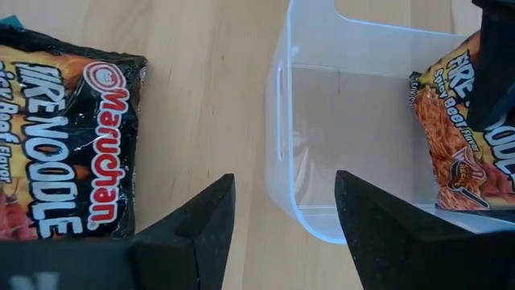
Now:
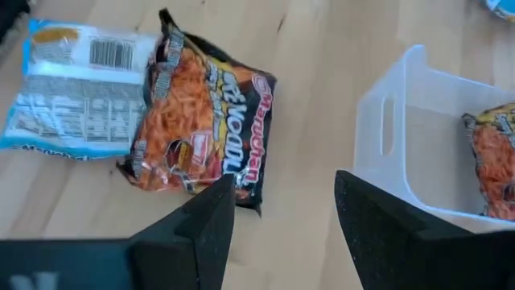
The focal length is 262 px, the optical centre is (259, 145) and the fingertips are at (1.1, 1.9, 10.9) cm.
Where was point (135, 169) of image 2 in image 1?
out of view
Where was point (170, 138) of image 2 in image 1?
out of view
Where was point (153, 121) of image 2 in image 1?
out of view
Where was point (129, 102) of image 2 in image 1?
out of view
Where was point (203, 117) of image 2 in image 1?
out of view
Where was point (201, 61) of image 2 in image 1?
out of view
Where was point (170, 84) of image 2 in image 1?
out of view
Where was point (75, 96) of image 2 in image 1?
out of view
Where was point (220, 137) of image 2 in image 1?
[15, 174]
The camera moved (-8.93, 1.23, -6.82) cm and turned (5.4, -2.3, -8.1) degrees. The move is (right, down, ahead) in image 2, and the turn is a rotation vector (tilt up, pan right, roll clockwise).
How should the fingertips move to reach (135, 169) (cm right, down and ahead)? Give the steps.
Match in image 1: out of view, so can't triangulate
Depth ≈ 17.2 cm
Right of the camera = (x − centre x) × depth ÷ focal length = (135 − 259) × 17.2 ÷ 262 = -8.1 cm
Down from the camera = (y − centre y) × depth ÷ focal length = (169 − 145) × 17.2 ÷ 262 = 1.6 cm
Offset = (right, down, depth) − fingertips = (-8.1, 1.6, 17.2) − (1.1, 1.9, 10.9) = (-9.2, -0.3, 6.3) cm
Between the fingers? no
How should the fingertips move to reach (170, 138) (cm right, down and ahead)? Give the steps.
Match in image 1: out of view, so can't triangulate
Depth ≈ 18.2 cm
Right of the camera = (x − centre x) × depth ÷ focal length = (170 − 259) × 18.2 ÷ 262 = -6.2 cm
Down from the camera = (y − centre y) × depth ÷ focal length = (138 − 145) × 18.2 ÷ 262 = -0.5 cm
Offset = (right, down, depth) − fingertips = (-6.2, -0.5, 18.2) − (1.1, 1.9, 10.9) = (-7.3, -2.4, 7.3) cm
Between the fingers? no
